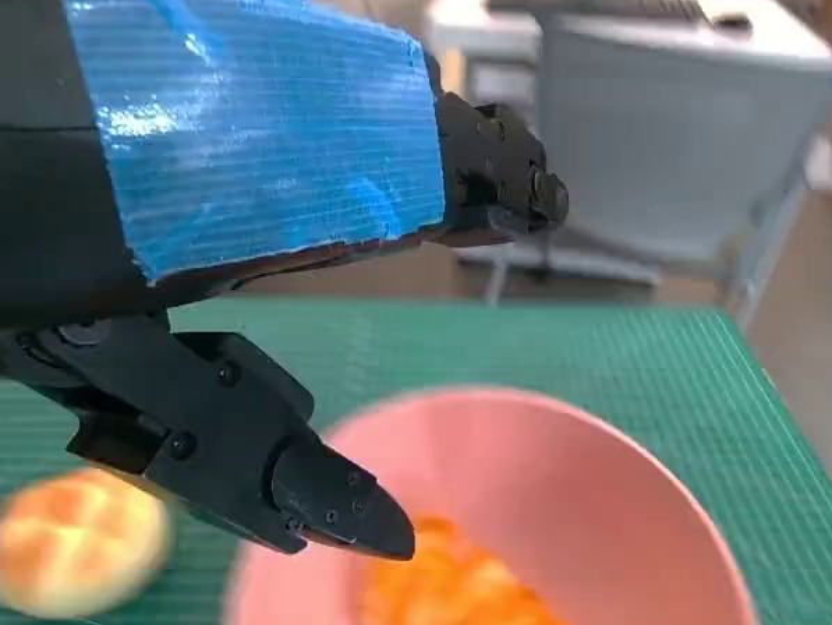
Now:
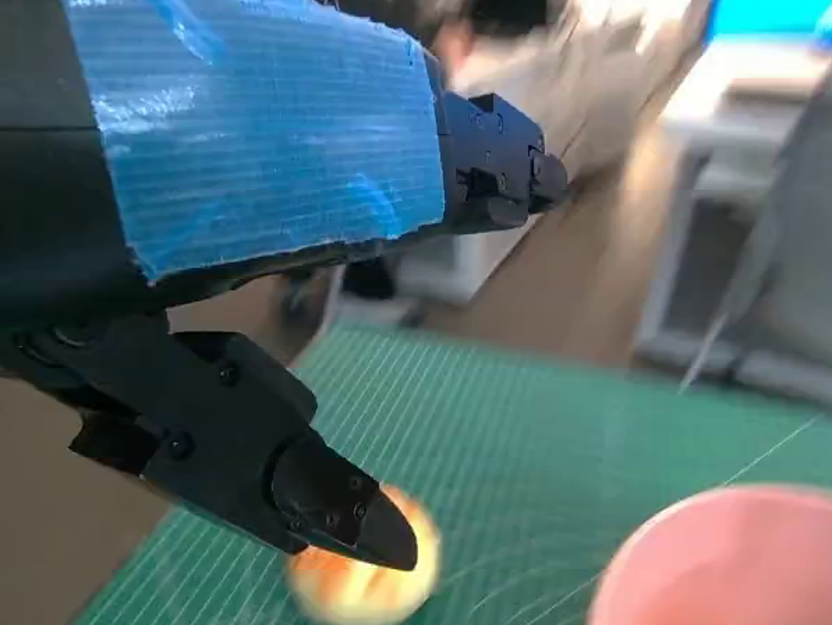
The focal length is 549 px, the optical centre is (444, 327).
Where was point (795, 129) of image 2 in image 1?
[545, 29]
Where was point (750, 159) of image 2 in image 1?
[515, 62]
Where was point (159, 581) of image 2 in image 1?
out of view
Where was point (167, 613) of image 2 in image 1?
out of view
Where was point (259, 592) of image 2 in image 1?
out of view
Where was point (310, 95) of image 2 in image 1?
on the gripper
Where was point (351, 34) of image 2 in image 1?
on the gripper
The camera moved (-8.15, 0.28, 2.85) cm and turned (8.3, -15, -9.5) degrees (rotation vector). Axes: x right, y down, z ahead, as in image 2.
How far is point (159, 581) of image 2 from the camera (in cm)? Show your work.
Same point in image 1: out of view, so can't triangulate
Estimated depth ≈ 29.3 cm
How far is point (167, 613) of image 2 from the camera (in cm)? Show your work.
Same point in image 1: out of view, so can't triangulate
Estimated depth ≈ 27.9 cm
